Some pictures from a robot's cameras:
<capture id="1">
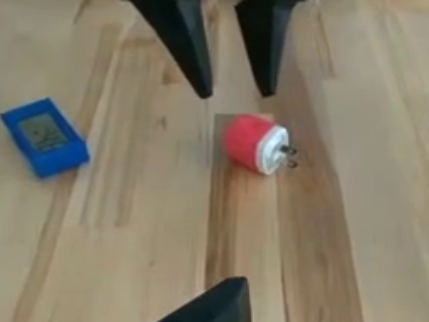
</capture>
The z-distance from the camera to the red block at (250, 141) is 36.9 centimeters.
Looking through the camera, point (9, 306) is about 31.8 centimeters away.
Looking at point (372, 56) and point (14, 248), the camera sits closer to point (14, 248).
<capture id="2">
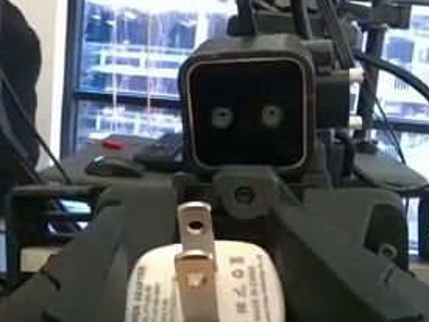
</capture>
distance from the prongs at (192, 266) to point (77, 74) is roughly 320.2 centimeters
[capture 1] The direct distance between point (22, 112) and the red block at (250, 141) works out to 16.2 centimeters.
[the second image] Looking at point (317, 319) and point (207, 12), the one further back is point (207, 12).
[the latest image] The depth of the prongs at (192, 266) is 8.8 centimeters.
